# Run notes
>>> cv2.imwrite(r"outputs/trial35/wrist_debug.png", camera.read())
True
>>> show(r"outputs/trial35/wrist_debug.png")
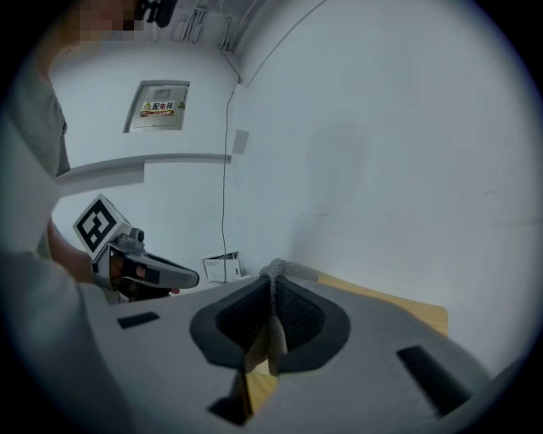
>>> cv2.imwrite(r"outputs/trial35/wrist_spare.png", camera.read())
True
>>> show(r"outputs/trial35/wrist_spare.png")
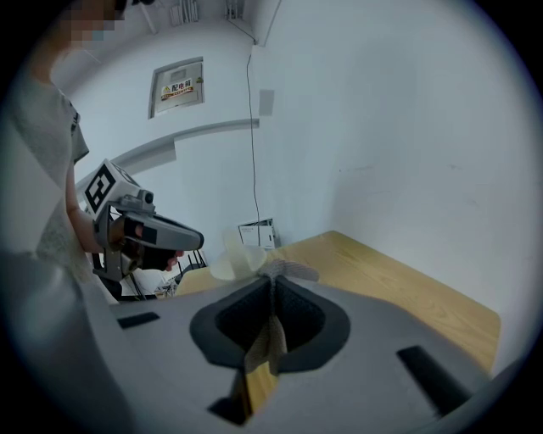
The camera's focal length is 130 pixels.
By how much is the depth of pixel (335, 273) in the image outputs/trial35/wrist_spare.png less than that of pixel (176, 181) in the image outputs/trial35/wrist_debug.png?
19.7 inches

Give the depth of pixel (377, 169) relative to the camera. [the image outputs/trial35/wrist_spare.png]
Around 10.5 inches

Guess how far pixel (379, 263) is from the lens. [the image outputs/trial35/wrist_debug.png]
Around 11.7 inches

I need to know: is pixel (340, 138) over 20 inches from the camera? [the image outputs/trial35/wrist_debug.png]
No

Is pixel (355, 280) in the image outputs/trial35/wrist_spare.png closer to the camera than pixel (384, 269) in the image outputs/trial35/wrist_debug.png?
Yes

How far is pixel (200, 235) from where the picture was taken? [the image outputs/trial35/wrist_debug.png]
Around 34.8 inches

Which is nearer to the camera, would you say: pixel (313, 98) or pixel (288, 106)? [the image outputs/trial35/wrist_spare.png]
Pixel (313, 98)

